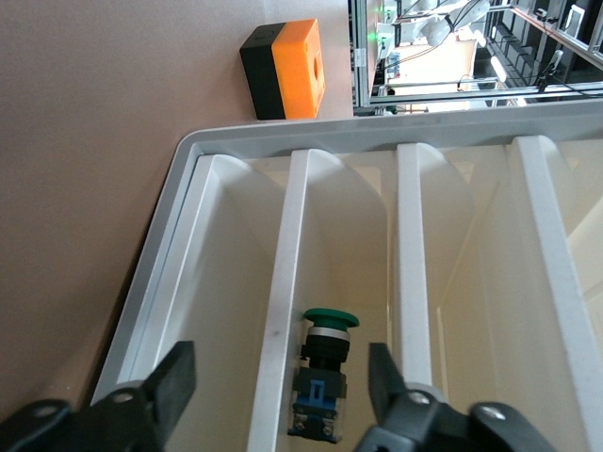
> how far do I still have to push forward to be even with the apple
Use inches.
Not in view
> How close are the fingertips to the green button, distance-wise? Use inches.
2.8 inches
